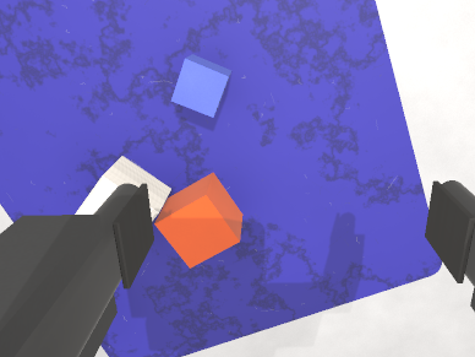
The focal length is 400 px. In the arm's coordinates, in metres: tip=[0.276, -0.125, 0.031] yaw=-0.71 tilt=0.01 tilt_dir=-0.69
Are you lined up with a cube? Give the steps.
Cube: pixel (201, 85)
Going straight down, the gripper lands at: (279, 130)
Offset right in the image: about -0.042 m
Offset up in the image: about 0.032 m
Image right, in the arm's axes = (cos(yaw), sin(yaw)) = (cos(-0.71), sin(-0.71)) = (0.758, -0.652)
Image up, in the arm's axes = (-sin(yaw), cos(yaw)) = (0.652, 0.758)
Move = offset right * image right + offset up * image up = -0.042 * (0.758, -0.652) + 0.032 * (0.652, 0.758) = (-0.011, 0.052) m
New position = tip + move = (0.276, -0.125) + (-0.011, 0.052) = (0.265, -0.073) m
Distance to move = sqrt((-0.011)^2 + 0.052^2) = 0.053 m
Lined up (within 0.02 m)? 0.053 >= 0.02, so no
